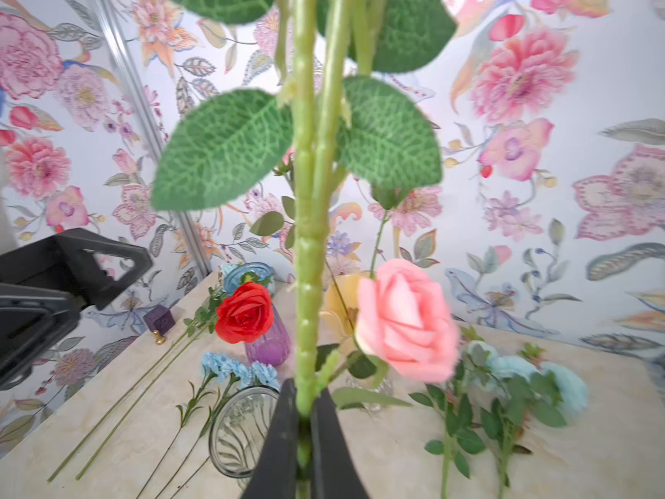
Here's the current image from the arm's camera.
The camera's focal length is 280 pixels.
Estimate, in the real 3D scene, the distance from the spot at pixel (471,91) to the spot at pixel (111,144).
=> 86.5 cm
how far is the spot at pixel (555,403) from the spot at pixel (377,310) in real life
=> 50.7 cm
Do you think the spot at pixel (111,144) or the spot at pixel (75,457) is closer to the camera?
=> the spot at pixel (75,457)
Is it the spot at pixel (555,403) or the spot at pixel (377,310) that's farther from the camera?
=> the spot at pixel (555,403)
